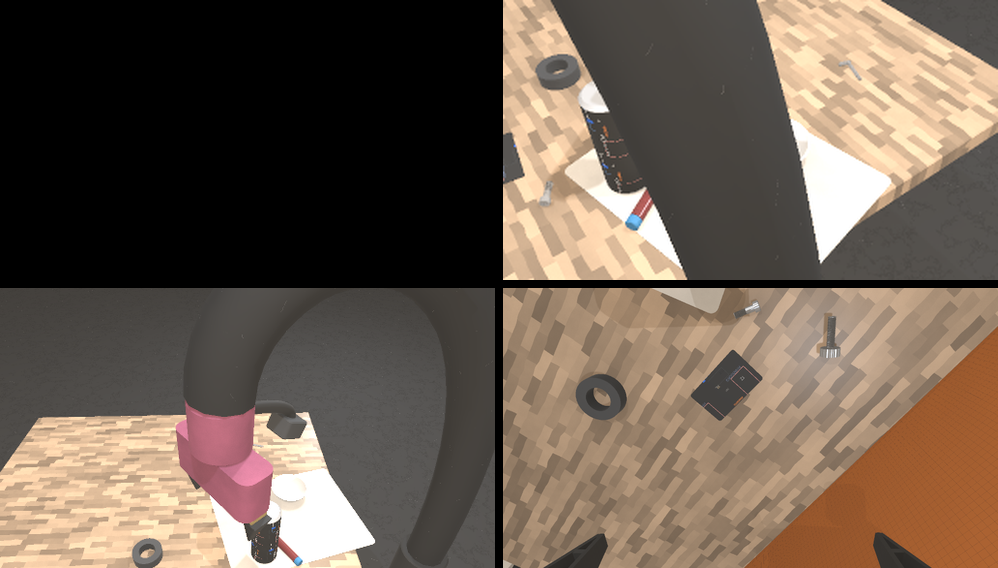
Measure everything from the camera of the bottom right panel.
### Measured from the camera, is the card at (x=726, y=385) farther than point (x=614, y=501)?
No.

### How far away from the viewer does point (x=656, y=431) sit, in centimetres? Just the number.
42.5

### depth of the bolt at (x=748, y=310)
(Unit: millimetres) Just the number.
343

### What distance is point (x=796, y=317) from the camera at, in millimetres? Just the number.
354

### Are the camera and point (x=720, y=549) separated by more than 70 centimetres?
No.

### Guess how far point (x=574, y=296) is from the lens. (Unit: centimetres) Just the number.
35.3

